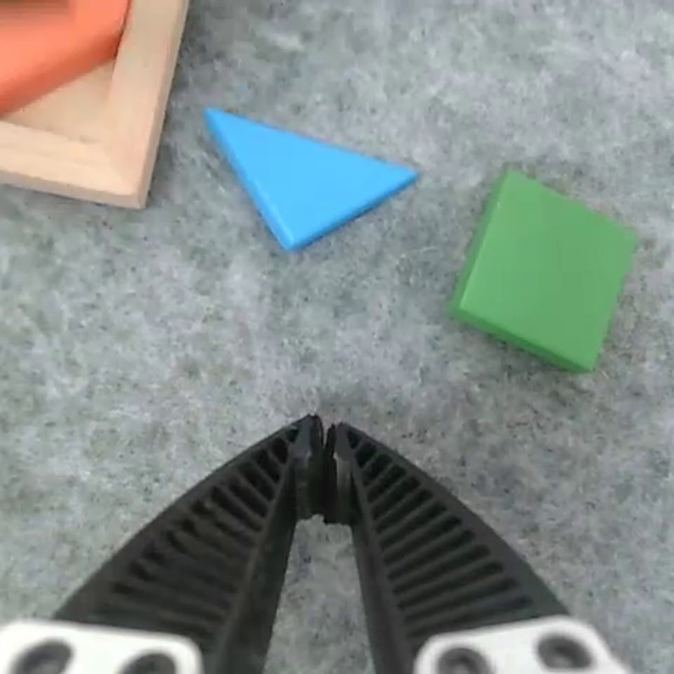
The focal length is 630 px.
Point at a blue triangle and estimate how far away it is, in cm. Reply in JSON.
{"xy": [308, 186], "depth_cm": 13.6}
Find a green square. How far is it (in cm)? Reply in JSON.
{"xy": [548, 260], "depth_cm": 14.3}
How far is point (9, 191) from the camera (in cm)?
13.1
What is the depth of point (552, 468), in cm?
14.8
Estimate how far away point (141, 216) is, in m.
0.14
